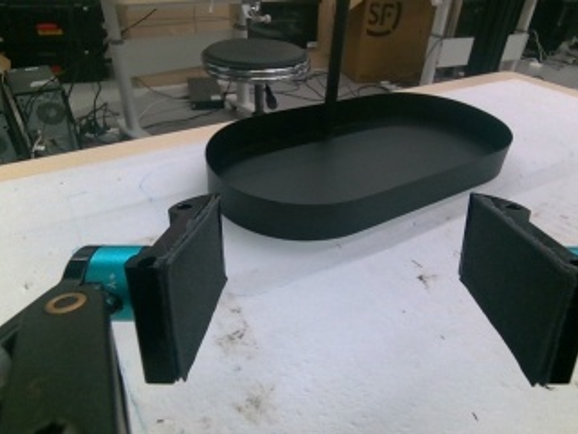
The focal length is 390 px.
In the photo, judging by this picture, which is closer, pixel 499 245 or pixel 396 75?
pixel 499 245

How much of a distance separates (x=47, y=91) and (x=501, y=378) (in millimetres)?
1551

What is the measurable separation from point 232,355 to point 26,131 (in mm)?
1470

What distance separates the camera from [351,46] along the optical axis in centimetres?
256.1

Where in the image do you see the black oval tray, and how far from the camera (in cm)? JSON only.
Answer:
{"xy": [360, 167], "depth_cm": 35.4}

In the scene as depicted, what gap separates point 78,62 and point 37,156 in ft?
4.022

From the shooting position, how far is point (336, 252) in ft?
0.852

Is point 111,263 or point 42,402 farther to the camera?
point 111,263

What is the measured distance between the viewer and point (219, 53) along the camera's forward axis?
111.7 centimetres

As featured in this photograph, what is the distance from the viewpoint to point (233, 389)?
0.181 metres

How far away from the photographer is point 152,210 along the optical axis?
293 mm

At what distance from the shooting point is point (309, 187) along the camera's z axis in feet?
1.059

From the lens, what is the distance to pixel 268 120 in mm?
366

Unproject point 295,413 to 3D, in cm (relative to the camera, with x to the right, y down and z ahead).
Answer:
(0.3, 8.6, 17.2)

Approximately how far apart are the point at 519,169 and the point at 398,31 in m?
2.445

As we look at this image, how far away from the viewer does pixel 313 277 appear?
0.240m

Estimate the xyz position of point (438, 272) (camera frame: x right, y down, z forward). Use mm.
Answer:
(96, 35, 247)

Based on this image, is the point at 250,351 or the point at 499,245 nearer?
the point at 499,245
